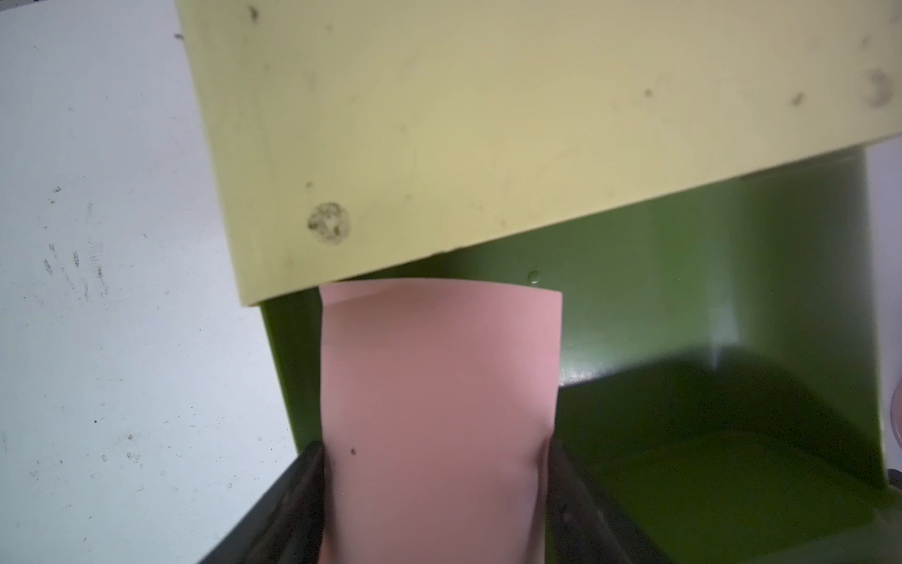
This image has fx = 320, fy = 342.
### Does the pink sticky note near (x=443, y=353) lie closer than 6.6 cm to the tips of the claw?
yes

